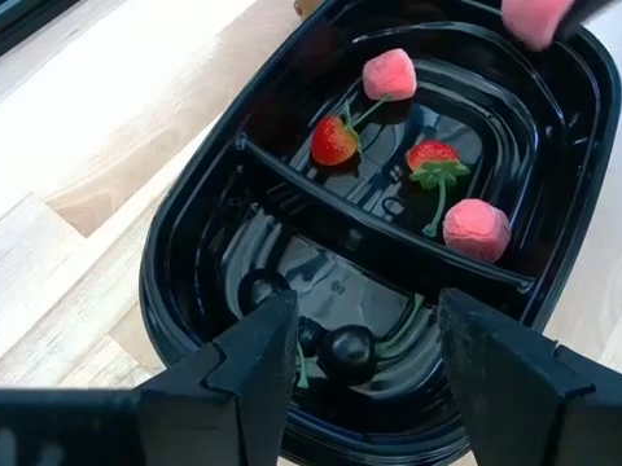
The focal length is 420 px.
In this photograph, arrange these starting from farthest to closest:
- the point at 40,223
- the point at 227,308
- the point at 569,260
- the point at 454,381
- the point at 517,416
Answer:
the point at 40,223 → the point at 227,308 → the point at 569,260 → the point at 454,381 → the point at 517,416

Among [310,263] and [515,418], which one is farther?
[310,263]

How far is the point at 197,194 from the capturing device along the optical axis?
7.42 inches

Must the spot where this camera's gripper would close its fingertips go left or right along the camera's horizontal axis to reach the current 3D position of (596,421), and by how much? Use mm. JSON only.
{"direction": "right", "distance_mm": 20}

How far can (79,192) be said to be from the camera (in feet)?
0.775

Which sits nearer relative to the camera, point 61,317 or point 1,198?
point 61,317

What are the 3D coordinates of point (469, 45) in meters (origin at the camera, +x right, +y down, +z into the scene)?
(0.091, -0.107, 0.237)

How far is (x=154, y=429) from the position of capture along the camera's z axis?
38 mm

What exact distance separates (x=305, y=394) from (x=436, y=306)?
9.2 centimetres

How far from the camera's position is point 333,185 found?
0.230 metres

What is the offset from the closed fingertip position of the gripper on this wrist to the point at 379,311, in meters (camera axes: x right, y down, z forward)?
(0.020, 0.017, 0.091)

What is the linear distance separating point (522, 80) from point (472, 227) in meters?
0.102

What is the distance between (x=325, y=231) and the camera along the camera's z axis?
203mm

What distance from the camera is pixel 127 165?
9.56 inches

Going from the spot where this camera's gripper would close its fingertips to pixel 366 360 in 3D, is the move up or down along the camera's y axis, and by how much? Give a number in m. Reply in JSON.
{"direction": "down", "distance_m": 0.033}

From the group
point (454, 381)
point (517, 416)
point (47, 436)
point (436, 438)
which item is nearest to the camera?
point (47, 436)

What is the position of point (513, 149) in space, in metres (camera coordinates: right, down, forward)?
(0.113, -0.046, 0.231)

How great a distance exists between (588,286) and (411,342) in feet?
0.313

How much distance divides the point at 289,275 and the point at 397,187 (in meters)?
0.076

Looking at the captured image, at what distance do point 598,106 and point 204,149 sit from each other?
0.184 metres

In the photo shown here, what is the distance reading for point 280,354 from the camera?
3.36 inches

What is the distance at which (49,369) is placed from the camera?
196 mm

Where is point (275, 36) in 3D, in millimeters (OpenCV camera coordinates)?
(-24, -131, 281)

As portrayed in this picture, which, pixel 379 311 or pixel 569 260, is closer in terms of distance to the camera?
pixel 569 260

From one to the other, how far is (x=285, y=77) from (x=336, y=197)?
0.071m

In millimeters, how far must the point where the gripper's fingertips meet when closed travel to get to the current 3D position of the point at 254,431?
47

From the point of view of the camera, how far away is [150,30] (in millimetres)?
287
